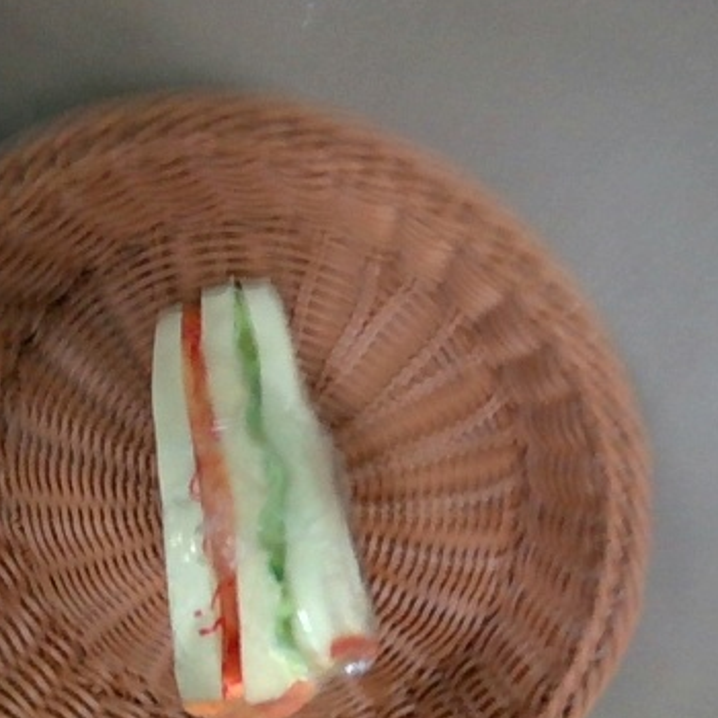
Q1. how wide the wrapped triangular sandwich is?
A1. About 2.2 inches.

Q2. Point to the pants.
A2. Not found.

